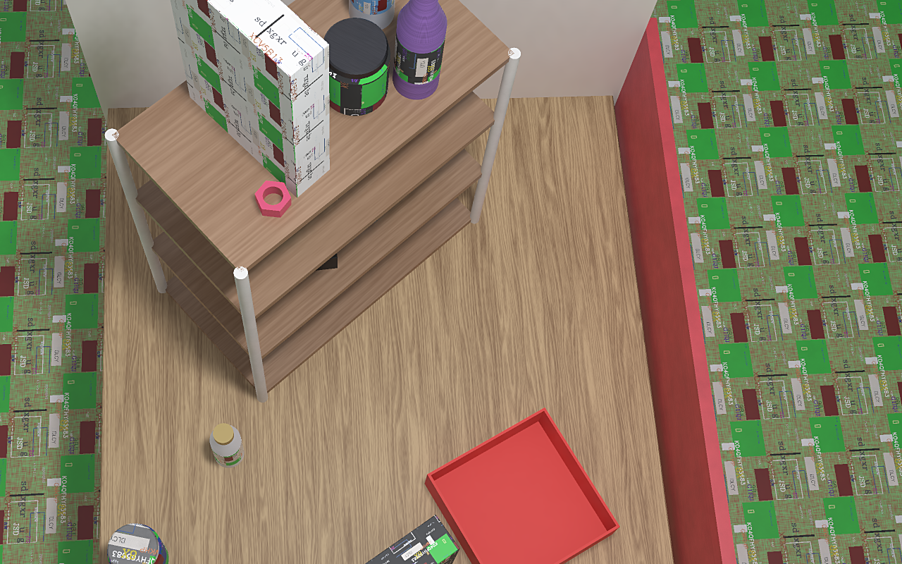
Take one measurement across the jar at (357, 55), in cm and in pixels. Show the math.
Real span ≈ 12.4 cm
Edges: (354, 17), (362, 114)
Span in pixels = sqrt((362 - 354)^2 + (114 - 17)^2) = 97 px
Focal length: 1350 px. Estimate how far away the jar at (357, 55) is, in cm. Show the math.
Distance from the camera = focal length * real span / span in pixels = 1350 * 12.4 / 97 = 172.6 cm
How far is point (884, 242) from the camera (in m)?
3.03
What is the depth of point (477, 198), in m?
2.17
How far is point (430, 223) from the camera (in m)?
2.25
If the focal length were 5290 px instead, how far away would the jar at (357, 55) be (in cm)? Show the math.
Distance from the camera = focal length * real span / span in pixels = 5290 * 12.4 / 97 = 676.2 cm
